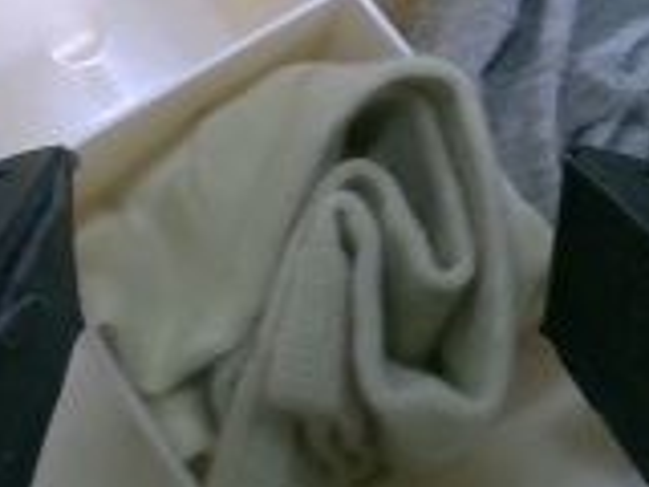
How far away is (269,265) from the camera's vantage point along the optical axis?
104mm

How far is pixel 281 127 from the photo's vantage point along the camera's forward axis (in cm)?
11.0

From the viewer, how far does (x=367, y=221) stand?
10.0cm

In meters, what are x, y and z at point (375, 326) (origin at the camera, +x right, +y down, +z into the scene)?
(0.005, 0.009, 0.097)

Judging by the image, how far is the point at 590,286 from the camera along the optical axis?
0.086 m

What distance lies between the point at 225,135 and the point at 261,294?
2.5cm

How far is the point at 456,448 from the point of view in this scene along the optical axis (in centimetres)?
9.5

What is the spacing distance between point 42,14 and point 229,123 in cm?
6.6

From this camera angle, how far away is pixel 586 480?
0.090 metres

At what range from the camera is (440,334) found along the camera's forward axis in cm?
9.8

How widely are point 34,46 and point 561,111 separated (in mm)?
97

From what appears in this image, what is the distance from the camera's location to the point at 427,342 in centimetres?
9.8

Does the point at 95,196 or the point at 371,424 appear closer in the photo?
the point at 371,424

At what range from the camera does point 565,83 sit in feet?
0.386

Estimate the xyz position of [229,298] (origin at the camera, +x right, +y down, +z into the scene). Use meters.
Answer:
(-0.012, 0.007, 0.109)

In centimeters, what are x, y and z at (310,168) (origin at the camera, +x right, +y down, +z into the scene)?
(-0.2, -0.9, 10.3)

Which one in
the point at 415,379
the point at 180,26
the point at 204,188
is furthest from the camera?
the point at 180,26

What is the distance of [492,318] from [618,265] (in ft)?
0.051

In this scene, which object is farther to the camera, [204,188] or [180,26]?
[180,26]

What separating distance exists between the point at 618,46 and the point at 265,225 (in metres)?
0.053

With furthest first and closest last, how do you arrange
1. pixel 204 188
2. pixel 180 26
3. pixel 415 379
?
pixel 180 26, pixel 204 188, pixel 415 379

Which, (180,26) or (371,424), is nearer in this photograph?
(371,424)

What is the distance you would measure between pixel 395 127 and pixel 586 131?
32 mm
